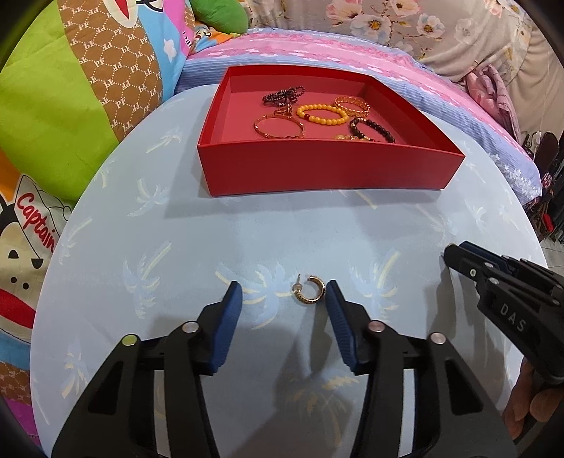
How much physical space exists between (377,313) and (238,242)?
0.102 meters

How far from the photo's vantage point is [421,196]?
0.180m

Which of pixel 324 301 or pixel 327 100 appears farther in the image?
pixel 327 100

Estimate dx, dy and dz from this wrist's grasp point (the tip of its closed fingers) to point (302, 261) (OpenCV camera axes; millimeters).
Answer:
(14, -14, 8)

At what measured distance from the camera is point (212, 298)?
121mm

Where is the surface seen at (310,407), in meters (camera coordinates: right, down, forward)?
(0.015, 0.097, 0.088)

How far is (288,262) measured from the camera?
138mm

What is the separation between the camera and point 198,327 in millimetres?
75

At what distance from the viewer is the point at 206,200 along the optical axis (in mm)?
163

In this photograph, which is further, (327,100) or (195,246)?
(327,100)

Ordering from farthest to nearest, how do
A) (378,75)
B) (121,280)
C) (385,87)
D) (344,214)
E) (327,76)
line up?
(378,75)
(327,76)
(385,87)
(344,214)
(121,280)

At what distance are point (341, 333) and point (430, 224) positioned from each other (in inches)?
5.54

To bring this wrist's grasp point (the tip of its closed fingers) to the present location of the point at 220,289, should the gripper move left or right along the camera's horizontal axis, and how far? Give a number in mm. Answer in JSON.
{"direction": "left", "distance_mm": 37}

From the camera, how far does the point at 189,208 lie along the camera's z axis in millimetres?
157

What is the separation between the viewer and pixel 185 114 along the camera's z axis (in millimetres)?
251

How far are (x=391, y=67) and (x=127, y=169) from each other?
721 millimetres

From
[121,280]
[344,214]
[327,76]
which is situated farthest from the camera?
[327,76]

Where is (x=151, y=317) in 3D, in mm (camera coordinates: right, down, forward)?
(-82, 55, 109)

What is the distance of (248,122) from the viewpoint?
0.234 meters

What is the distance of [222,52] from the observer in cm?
38.6

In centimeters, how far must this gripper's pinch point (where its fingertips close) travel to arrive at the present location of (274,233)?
3.7

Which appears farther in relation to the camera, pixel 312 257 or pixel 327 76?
pixel 327 76

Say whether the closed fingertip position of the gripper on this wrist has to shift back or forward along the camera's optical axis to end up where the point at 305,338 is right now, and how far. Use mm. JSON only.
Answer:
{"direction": "back", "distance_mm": 19}

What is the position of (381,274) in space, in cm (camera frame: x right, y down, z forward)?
(6.8, 3.1, 13.5)

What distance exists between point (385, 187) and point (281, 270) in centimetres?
12.2

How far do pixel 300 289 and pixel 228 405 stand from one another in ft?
0.271

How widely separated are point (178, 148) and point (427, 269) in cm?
25.9
